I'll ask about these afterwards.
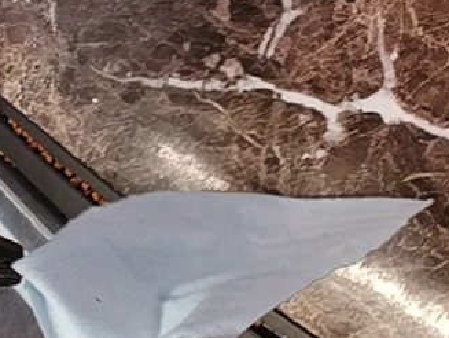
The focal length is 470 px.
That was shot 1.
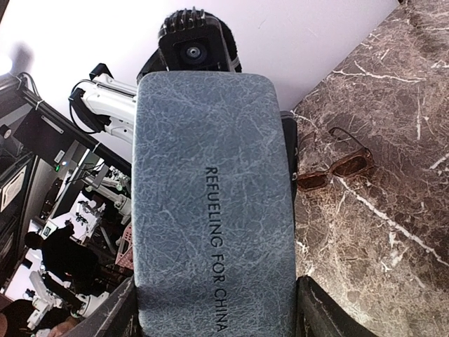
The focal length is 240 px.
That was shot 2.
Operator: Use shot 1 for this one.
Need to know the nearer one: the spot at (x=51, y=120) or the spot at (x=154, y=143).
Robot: the spot at (x=154, y=143)
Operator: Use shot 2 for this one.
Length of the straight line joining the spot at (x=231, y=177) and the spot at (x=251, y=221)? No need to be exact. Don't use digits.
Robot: two centimetres
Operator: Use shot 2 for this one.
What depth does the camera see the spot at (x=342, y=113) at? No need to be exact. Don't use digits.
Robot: forty-three centimetres
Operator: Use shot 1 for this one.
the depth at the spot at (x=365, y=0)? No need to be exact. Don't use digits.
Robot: twenty-one centimetres
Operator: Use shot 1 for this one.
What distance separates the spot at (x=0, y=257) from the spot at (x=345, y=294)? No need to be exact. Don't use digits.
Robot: fifteen centimetres
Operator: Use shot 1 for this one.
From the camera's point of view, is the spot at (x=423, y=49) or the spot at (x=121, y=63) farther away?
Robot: the spot at (x=121, y=63)
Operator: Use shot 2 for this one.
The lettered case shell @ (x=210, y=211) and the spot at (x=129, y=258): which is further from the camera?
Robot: the spot at (x=129, y=258)
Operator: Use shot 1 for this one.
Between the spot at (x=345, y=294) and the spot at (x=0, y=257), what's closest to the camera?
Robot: the spot at (x=0, y=257)
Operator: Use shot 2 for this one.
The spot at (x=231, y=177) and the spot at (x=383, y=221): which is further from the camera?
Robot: the spot at (x=383, y=221)
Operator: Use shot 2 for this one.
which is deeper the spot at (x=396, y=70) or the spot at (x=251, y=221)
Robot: the spot at (x=396, y=70)
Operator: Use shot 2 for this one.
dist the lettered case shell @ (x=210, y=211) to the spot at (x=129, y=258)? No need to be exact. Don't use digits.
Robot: seventy-six centimetres
